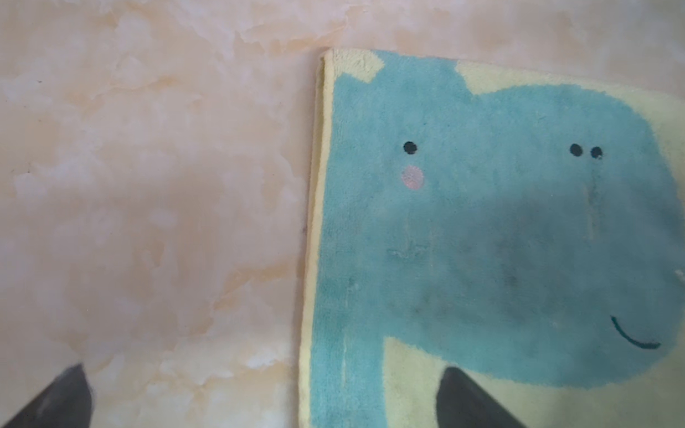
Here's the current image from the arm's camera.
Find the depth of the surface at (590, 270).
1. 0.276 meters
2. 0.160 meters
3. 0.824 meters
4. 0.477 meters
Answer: 1. 0.276 meters
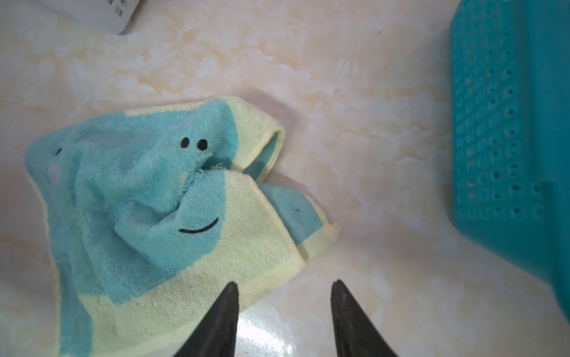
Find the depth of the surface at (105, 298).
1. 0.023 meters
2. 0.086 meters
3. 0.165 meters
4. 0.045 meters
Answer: 3. 0.165 meters
